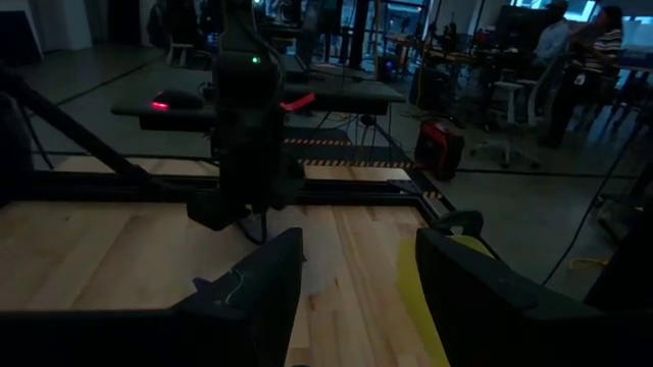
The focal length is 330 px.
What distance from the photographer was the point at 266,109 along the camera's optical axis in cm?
38.8

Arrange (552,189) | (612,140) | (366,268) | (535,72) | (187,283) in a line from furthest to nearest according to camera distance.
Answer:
(612,140)
(535,72)
(552,189)
(366,268)
(187,283)

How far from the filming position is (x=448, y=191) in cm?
262.8

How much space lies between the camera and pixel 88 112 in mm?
3061

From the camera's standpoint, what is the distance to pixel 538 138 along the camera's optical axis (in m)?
3.807

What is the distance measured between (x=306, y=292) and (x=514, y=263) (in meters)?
1.852

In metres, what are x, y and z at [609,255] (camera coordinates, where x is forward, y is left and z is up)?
(2.107, -1.803, -0.457)

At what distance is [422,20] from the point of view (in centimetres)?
435.0

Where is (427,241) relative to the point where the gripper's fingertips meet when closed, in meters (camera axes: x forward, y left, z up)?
(-0.014, -0.018, 0.002)

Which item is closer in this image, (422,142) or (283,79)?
(283,79)

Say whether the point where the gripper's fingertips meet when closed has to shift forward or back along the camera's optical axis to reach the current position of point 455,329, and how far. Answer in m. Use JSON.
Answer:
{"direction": "back", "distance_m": 0.029}

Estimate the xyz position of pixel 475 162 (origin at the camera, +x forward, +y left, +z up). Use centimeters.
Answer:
(324.9, -144.5, 21.4)

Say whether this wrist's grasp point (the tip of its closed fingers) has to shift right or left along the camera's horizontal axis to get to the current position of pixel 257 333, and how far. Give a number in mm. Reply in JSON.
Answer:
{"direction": "left", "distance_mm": 24}

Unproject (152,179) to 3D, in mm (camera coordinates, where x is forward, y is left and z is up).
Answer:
(579, 310, 8)

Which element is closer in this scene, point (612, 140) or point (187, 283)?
point (187, 283)

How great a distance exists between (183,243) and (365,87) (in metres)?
0.716

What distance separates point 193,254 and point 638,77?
4.758m

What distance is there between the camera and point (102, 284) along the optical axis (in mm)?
413

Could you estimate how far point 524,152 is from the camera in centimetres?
357.0

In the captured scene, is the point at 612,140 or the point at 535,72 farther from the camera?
the point at 612,140

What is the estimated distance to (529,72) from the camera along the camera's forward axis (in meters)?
3.338

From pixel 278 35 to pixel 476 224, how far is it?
3071mm

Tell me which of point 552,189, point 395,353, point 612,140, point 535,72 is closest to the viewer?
point 395,353

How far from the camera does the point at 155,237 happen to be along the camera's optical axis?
0.505 m

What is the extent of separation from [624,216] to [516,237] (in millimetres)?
1073

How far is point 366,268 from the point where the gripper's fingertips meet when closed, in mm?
408

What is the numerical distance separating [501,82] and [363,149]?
1543 mm
